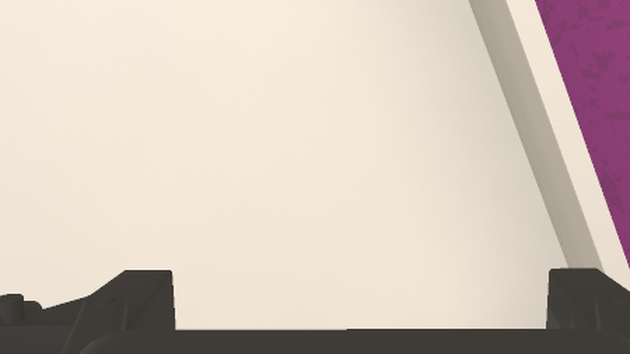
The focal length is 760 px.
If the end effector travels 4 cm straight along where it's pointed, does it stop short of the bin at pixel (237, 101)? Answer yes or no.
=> Yes
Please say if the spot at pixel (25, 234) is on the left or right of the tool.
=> left
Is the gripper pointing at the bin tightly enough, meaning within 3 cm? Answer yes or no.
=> No
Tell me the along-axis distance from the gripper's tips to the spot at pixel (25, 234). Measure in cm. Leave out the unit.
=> 7.5
